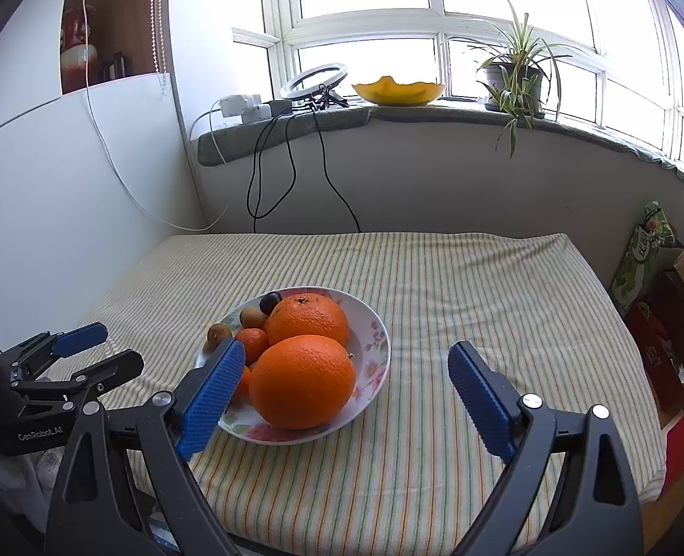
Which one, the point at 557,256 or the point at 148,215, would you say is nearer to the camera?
the point at 557,256

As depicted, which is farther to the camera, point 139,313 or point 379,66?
point 379,66

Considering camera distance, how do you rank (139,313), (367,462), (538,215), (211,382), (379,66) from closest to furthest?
1. (211,382)
2. (367,462)
3. (139,313)
4. (538,215)
5. (379,66)

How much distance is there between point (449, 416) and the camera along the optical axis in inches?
7.56

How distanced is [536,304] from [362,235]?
0.28 meters

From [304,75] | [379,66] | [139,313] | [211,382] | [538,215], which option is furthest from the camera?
[379,66]

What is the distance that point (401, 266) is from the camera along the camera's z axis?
0.36 meters

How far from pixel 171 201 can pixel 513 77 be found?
73.9cm

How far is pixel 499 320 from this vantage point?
0.866ft

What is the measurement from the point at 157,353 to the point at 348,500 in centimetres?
26.7

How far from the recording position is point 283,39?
901 millimetres

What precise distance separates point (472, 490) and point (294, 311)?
0.655 ft

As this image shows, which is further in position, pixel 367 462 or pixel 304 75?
pixel 304 75

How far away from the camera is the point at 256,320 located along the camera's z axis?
0.853 ft

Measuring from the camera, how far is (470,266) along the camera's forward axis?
0.34 meters

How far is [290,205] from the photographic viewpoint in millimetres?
575

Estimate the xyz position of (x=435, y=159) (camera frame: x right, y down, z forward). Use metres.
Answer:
(0.176, -0.222, 0.469)

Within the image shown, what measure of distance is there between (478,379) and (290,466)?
6.49 inches

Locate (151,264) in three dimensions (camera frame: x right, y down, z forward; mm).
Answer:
(-375, -23, 456)

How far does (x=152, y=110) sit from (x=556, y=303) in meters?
0.81

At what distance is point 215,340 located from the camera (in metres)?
0.23

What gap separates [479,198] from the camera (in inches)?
19.31

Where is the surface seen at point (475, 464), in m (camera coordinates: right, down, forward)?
(0.097, 0.138, 0.154)
